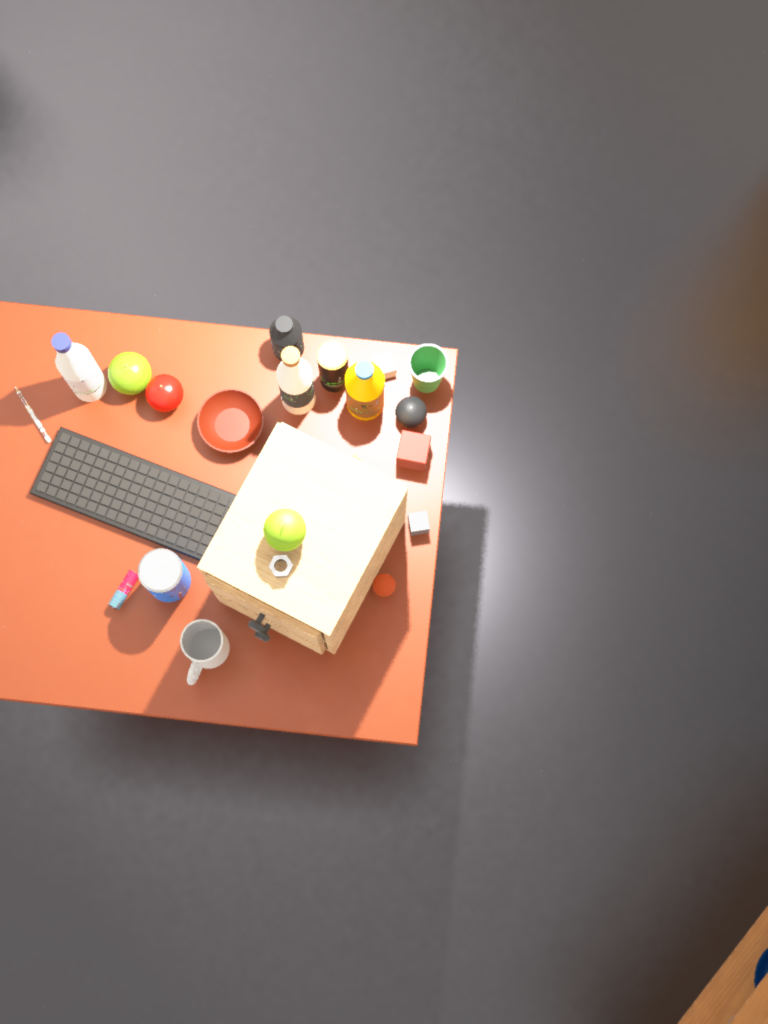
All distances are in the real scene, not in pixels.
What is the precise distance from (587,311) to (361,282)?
1.825 ft

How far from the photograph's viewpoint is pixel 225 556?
2.107m

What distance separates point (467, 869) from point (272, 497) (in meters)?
1.253

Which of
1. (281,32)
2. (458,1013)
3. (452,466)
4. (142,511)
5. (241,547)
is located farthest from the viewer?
(281,32)

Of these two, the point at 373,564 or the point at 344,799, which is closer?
the point at 373,564

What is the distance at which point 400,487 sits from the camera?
2.133 m

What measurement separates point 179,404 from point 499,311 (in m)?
1.157

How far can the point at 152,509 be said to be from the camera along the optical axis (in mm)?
2352

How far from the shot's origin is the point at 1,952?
2.966 m

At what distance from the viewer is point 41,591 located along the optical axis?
2336 millimetres

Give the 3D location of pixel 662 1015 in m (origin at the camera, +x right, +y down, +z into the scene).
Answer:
(0.605, 1.093, 2.942)

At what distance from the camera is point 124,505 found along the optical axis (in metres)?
2.353

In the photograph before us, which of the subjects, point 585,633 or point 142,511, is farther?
point 585,633

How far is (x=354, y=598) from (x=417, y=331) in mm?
1266

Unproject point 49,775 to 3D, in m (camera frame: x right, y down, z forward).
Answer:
(-0.753, 0.593, 3.051)

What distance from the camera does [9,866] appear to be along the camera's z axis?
9.865 feet

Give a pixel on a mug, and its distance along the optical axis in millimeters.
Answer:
(203,647), 2312 millimeters

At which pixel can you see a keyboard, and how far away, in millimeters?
[132, 494], 2358 millimeters

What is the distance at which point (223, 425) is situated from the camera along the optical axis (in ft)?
7.873
